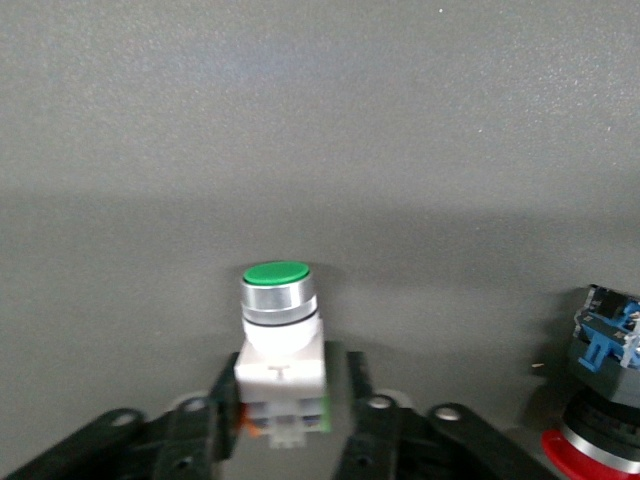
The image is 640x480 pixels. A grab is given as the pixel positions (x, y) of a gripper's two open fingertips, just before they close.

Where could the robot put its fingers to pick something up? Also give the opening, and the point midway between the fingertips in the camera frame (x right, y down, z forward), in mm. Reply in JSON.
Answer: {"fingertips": [[226, 339], [351, 335]], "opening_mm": 52, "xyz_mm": [-14, 39, 160]}

